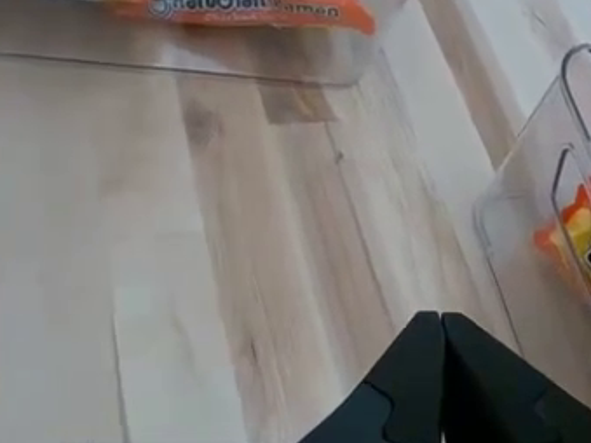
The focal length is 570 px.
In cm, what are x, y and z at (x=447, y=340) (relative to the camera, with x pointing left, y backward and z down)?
(-2.4, -8.9, 1.9)

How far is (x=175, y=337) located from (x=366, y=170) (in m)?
0.14

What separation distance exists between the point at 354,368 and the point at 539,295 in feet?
0.35

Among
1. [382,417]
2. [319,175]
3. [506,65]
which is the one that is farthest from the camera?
[506,65]

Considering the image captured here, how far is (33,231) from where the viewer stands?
26.7 centimetres

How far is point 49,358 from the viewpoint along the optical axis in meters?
0.24

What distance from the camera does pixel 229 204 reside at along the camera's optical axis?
0.29 m

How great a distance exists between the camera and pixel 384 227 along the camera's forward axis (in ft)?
0.99

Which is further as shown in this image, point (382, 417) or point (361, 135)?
point (361, 135)

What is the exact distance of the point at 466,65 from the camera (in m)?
0.38

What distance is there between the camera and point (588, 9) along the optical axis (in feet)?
1.47

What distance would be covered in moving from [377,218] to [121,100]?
5.70 inches

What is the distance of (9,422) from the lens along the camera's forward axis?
0.23m

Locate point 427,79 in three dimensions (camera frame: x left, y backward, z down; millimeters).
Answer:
(-87, -366, -93)

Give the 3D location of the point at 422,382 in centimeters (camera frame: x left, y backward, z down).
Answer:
(-1.7, -7.3, 2.1)

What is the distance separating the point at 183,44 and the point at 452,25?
18.9 cm

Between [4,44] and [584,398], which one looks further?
[4,44]

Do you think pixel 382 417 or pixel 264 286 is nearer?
pixel 382 417

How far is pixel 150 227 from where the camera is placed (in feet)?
0.91

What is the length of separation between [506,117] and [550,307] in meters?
0.14

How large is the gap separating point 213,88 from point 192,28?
0.04 metres

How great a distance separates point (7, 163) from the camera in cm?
28.1

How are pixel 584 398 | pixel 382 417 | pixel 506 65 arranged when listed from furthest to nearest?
pixel 506 65, pixel 584 398, pixel 382 417
